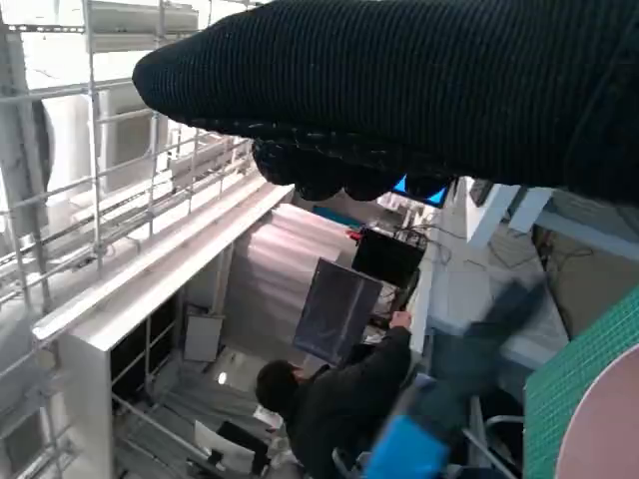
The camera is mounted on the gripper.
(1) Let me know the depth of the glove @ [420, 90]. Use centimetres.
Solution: 6.1 cm.
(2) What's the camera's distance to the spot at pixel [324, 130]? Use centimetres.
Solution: 7.0 cm.
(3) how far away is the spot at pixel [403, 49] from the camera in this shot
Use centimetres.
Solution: 6.1 cm.
